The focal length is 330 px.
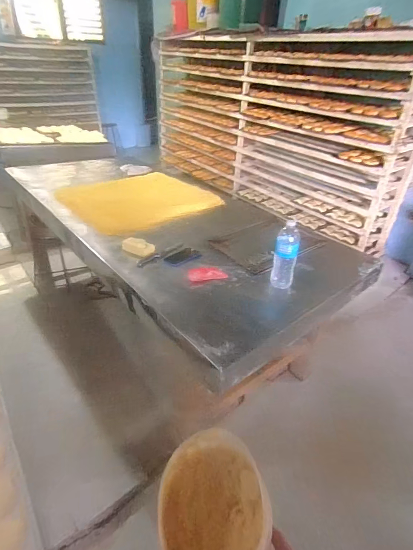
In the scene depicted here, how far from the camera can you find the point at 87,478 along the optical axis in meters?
1.42

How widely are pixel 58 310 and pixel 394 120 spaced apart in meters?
2.54

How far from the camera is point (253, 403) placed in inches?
69.13

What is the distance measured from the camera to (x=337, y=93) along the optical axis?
241.6 centimetres

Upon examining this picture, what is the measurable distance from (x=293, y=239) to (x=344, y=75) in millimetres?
1857

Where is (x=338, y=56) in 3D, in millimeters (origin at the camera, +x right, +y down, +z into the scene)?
(926, -1536, 2312)

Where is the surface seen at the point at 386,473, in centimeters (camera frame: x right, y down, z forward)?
(90.9, 100.4, 165.9)

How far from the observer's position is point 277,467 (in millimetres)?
1690

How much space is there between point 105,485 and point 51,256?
1.70m

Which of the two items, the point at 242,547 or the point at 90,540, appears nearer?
the point at 242,547

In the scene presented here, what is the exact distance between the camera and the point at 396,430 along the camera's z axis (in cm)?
193.9

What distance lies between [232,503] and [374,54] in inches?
102.54

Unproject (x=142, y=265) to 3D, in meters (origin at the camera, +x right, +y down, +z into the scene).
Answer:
(-0.260, -0.039, 1.342)

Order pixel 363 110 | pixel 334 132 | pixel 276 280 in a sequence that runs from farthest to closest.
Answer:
pixel 334 132 → pixel 363 110 → pixel 276 280

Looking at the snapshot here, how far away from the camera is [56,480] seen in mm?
1388

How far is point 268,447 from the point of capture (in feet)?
5.64

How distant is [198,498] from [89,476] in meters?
1.20

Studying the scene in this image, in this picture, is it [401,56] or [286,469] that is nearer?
[286,469]

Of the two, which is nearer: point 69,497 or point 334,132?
point 69,497

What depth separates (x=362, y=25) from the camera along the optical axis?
7.145 feet

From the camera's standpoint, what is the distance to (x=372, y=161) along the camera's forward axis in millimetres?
2406

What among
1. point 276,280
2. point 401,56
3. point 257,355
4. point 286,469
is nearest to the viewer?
point 257,355

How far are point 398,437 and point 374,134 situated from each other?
1.96m
